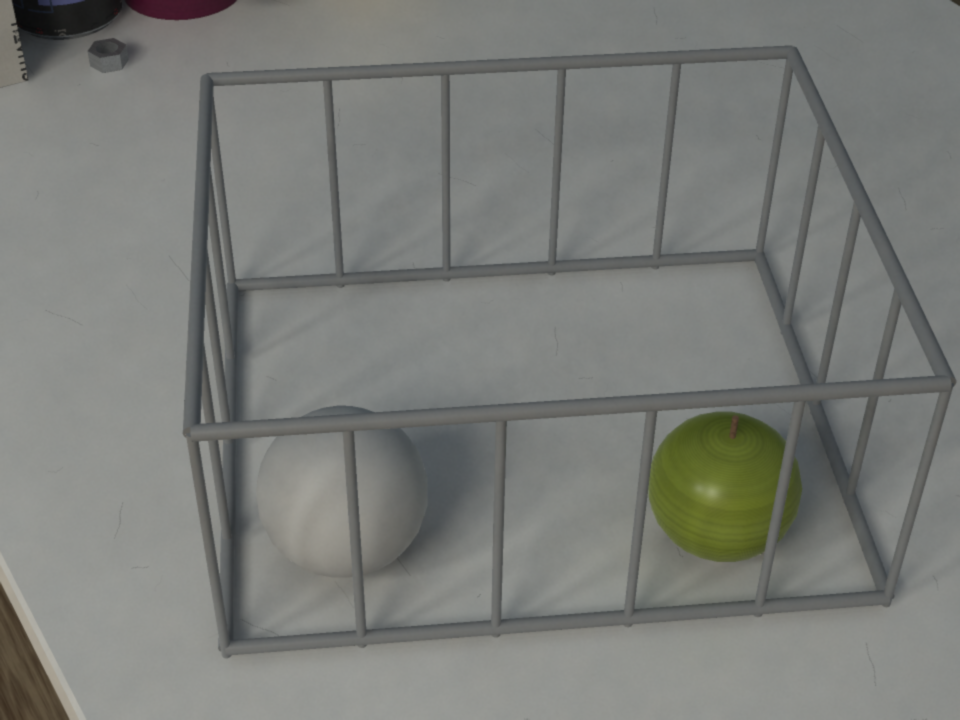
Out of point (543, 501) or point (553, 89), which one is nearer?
point (543, 501)

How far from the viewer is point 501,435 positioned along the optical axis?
533 millimetres

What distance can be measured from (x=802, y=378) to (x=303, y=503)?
247 mm

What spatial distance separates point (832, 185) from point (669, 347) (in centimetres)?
16.0

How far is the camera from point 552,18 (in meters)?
0.951

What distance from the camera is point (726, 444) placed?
0.607 meters

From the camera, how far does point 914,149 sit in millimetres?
852

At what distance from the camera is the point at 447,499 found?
2.164 ft

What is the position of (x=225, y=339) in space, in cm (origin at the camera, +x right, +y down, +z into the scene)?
(-11.3, -0.9, 70.5)

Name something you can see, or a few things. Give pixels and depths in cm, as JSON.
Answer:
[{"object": "ball", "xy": [318, 497], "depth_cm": 58.4}]

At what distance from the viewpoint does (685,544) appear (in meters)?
0.617

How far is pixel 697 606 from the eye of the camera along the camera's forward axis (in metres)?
0.610

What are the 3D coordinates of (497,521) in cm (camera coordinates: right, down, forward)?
(0.6, 5.7, 56.2)

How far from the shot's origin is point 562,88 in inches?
27.50

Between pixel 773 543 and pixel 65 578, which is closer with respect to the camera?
pixel 773 543

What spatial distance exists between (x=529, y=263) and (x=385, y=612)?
0.713ft

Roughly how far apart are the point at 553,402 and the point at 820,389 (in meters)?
0.091

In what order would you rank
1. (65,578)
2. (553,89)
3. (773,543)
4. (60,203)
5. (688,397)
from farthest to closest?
(553,89) → (60,203) → (65,578) → (773,543) → (688,397)
